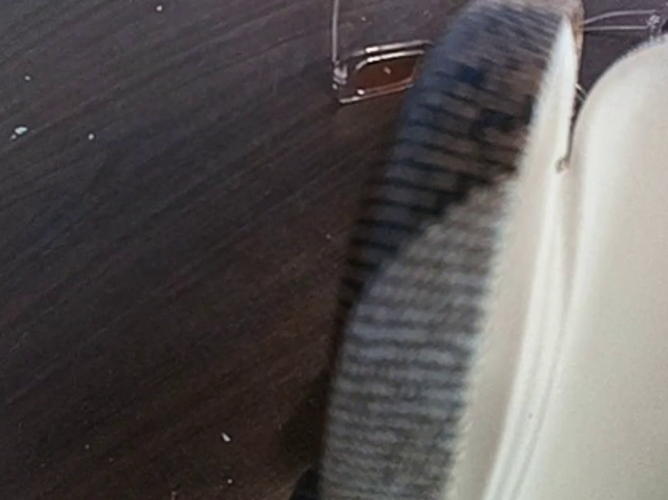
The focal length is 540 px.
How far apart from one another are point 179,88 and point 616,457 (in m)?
0.320

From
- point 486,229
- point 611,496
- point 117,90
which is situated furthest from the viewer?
point 117,90

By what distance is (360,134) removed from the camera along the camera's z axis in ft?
1.069

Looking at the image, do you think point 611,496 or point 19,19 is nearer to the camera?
point 611,496

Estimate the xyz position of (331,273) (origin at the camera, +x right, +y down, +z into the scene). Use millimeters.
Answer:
(-1, 13, 287)

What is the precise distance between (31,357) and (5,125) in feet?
0.537

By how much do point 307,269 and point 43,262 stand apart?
15.1 cm

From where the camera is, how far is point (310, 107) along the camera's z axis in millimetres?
333

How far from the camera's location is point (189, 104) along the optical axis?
1.076 ft

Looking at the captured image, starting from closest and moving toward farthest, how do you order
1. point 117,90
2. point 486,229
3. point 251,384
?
point 486,229 → point 251,384 → point 117,90

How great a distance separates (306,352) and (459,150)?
0.764ft

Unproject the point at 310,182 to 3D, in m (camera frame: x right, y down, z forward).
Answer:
(-0.013, -0.039, 0.309)

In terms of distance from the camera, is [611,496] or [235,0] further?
[235,0]

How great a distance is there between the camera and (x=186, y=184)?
0.304 meters

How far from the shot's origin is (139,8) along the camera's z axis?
363 mm

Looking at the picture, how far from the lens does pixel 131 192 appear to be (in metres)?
0.299

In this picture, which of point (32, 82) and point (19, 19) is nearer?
point (32, 82)

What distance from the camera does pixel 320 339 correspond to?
0.896ft

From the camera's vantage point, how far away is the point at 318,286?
284mm

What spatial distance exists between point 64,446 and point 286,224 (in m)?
0.170

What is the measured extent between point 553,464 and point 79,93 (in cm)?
34.6

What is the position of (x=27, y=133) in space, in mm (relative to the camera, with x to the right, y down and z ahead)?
(-203, -74, 311)

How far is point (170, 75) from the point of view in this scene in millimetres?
337
